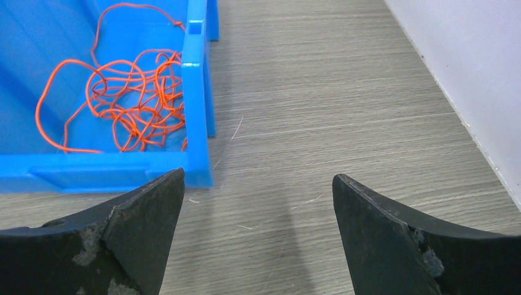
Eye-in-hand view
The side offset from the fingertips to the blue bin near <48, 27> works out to 17.9 cm to the left.
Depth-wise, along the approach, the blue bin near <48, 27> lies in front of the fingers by 13.8 cm.
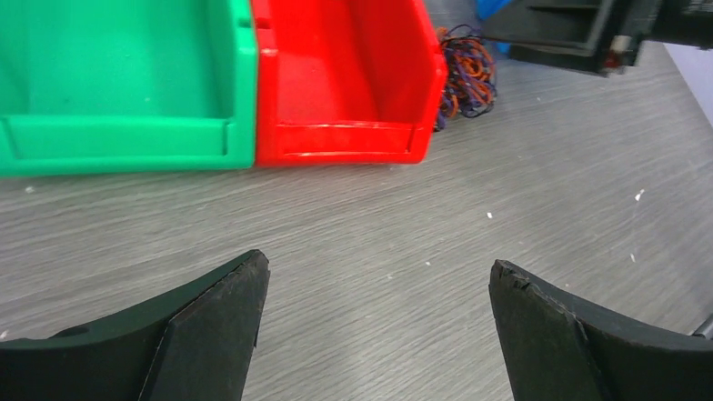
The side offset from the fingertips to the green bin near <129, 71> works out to 15.7 cm to the left.
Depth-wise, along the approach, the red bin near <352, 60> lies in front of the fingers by 23.1 cm.
